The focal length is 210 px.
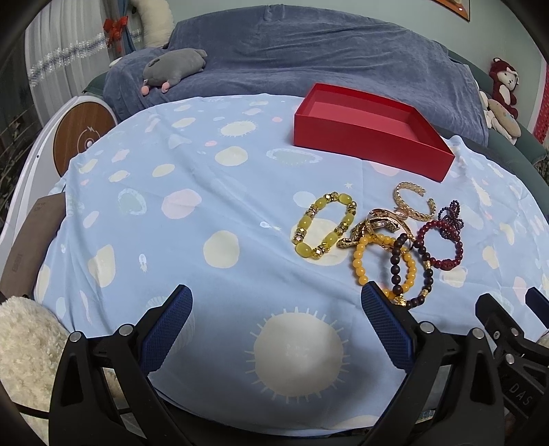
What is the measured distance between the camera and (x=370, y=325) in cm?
13.1

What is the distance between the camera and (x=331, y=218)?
0.20 meters

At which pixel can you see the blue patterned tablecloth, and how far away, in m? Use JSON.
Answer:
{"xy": [206, 192], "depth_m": 0.225}

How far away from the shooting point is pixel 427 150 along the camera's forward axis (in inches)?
8.72

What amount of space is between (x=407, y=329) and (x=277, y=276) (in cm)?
10.9

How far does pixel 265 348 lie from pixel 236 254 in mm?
81

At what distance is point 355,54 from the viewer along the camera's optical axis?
898 millimetres

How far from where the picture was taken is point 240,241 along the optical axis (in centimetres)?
18.2

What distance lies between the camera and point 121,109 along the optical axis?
0.82 meters

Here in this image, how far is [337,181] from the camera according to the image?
23.8 centimetres

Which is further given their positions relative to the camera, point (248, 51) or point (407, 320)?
point (248, 51)

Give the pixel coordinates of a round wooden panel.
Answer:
(81,136)

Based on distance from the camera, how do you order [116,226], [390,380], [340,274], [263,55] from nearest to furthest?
1. [390,380]
2. [340,274]
3. [116,226]
4. [263,55]

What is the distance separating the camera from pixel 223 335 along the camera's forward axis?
129mm

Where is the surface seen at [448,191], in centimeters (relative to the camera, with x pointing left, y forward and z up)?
(-25.7, 23.3, 4.6)

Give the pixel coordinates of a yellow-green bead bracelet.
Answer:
[324, 225]

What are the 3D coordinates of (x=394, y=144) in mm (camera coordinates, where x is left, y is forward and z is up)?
(-161, 237, 106)

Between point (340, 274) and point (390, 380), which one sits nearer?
point (390, 380)

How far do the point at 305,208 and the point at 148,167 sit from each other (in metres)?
0.23

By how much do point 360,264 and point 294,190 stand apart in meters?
0.11
